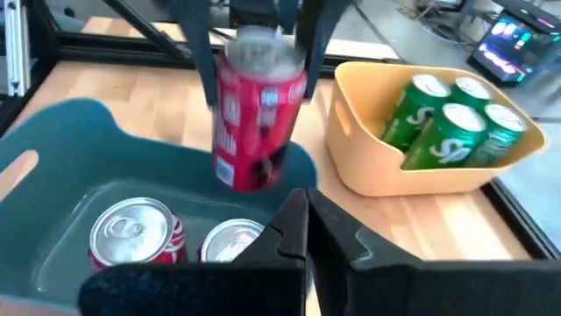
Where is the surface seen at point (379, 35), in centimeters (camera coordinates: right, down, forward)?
(100.5, -122.4, 282.6)

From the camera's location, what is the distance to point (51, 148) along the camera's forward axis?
0.28 metres

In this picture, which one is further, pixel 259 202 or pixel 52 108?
pixel 259 202

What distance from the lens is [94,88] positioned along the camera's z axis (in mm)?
482

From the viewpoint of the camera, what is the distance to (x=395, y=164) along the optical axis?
1.111 ft

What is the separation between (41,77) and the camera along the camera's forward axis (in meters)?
0.48

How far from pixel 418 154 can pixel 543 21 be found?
3.12 meters

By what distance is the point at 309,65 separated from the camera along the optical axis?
0.681 ft

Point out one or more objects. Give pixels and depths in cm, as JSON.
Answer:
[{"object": "red can", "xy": [257, 109], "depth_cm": 18.2}, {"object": "blue bin", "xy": [53, 145], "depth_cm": 27.8}, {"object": "yellow bin", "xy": [376, 180], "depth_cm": 37.4}]

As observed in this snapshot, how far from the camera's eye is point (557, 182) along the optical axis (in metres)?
1.85

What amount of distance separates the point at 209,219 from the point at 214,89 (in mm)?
203

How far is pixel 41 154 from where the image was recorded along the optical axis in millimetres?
267

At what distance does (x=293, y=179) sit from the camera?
12.38 inches

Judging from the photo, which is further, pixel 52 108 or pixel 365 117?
pixel 365 117

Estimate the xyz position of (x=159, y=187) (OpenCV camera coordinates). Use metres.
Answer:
(-0.153, 0.037, 0.359)

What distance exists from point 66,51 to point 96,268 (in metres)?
0.49

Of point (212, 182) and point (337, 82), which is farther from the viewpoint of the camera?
point (337, 82)

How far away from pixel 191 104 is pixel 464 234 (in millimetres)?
470
